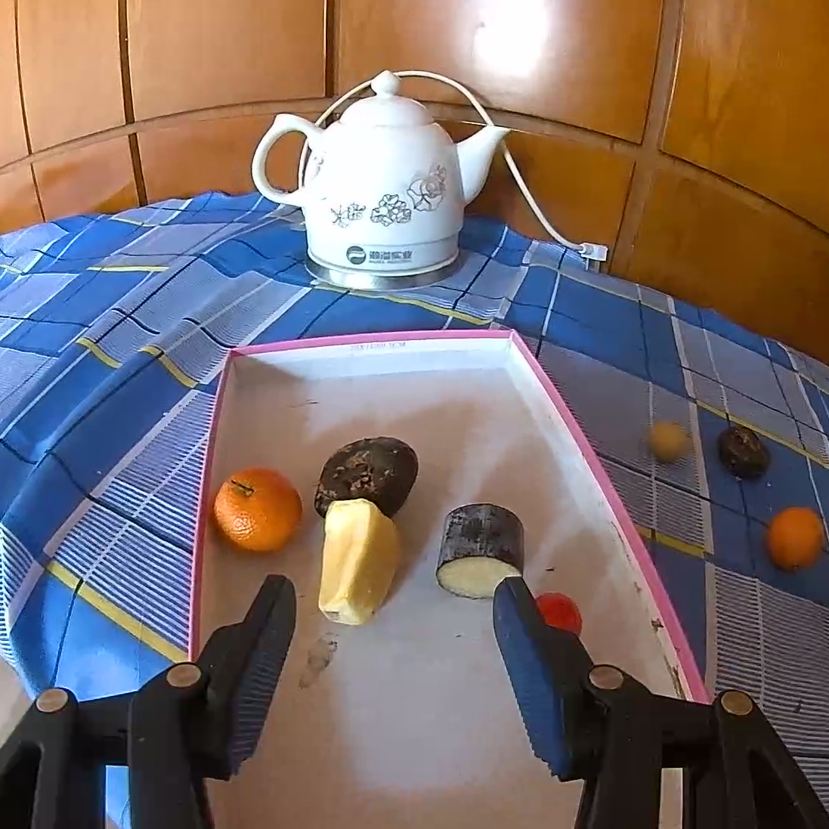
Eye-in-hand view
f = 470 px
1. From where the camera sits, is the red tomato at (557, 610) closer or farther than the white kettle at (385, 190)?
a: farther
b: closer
b
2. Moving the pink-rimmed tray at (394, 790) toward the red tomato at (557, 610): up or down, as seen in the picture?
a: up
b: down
a
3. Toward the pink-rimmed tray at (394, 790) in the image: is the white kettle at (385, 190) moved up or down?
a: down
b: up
a
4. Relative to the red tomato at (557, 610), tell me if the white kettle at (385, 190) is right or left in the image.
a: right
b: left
b
